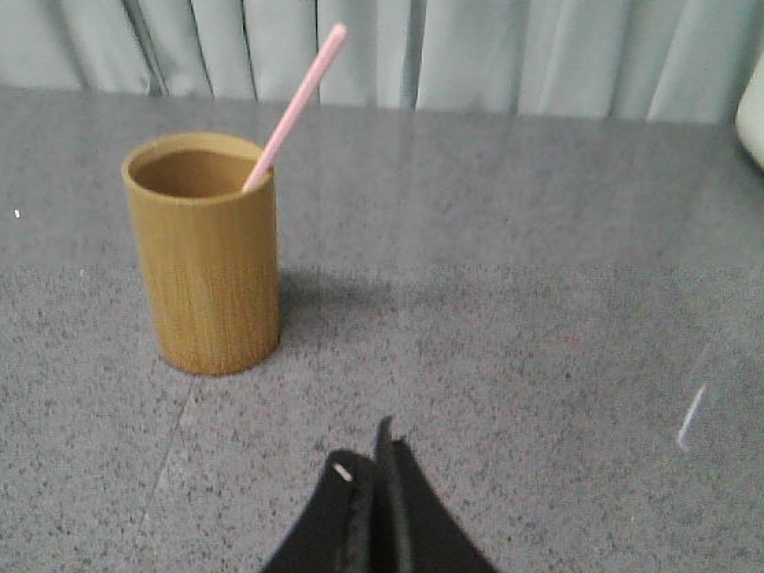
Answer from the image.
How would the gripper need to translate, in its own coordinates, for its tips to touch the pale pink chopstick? left by 1.4 inches; up by 2.0 inches; forward by 10.1 inches
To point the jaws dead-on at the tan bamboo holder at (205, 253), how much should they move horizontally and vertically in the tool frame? left by 3.4 inches; down by 1.1 inches
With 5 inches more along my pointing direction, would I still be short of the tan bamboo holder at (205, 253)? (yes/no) yes
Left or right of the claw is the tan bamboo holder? left
